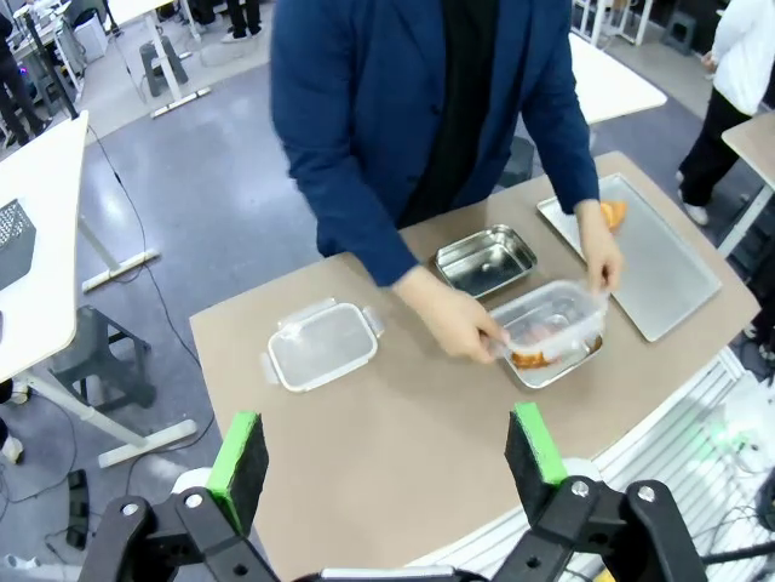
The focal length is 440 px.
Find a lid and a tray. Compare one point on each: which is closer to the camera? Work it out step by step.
Lid: at (327, 340), depth ≈ 80.3 cm
Tray: at (491, 260), depth ≈ 89.4 cm
Comparison: 80.3 < 89.4
Closer: lid
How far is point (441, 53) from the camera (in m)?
0.580
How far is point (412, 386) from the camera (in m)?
0.755
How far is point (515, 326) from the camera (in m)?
0.732
